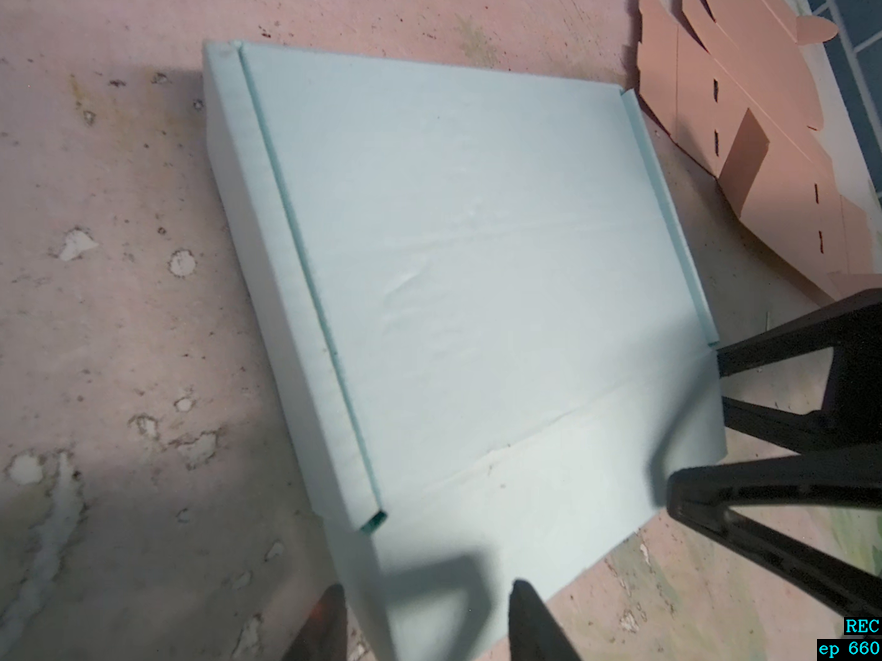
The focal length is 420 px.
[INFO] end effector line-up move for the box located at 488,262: 1.9 centimetres right, then 5.8 centimetres up.
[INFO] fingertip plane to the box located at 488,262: 5.4 centimetres.
